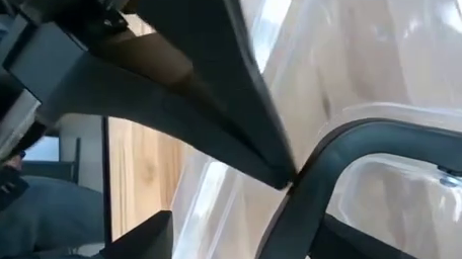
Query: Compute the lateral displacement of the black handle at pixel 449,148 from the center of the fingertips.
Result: Estimate: 50 mm right.
